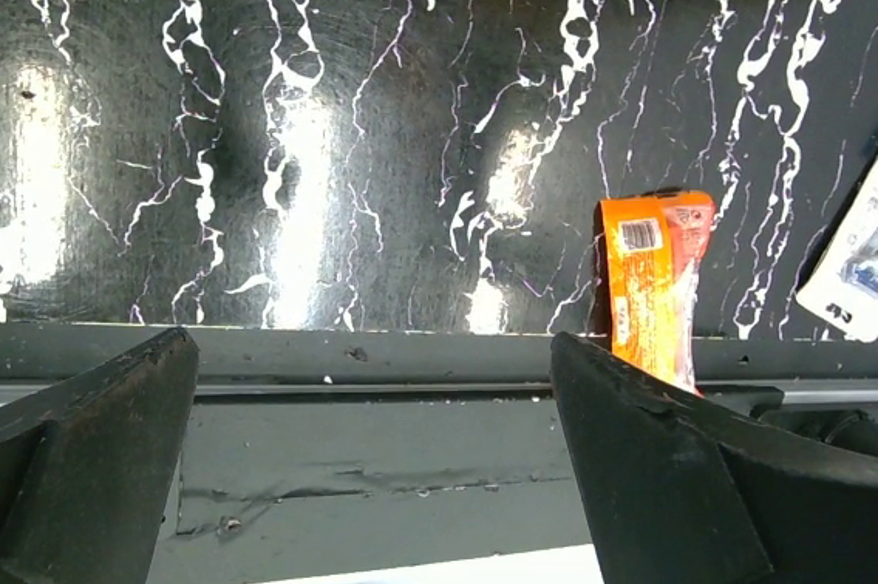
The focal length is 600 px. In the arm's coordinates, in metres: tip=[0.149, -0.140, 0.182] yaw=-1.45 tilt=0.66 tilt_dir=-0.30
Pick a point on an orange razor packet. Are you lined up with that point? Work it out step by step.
Orange razor packet: pixel (656, 232)
Where the gripper would land if lowered straight down: (276, 218)
Offset right in the picture: about 0.224 m
Offset up in the picture: about -0.015 m
Picture right, in the arm's axes = (cos(yaw), sin(yaw)) = (cos(-1.45), sin(-1.45)) = (0.121, -0.993)
Picture up, in the arm's axes = (-sin(yaw), cos(yaw)) = (0.993, 0.121)
Move = offset right * picture right + offset up * picture up = 0.224 * (0.121, -0.993) + (-0.015) * (0.993, 0.121) = (0.012, -0.224) m
Goal = tip + move = (0.149, -0.140) + (0.012, -0.224) = (0.161, -0.364) m
Distance to move = sqrt(0.012^2 + (-0.224)^2) = 0.224 m
Lined up (within 0.02 m)? 0.224 >= 0.02, so no
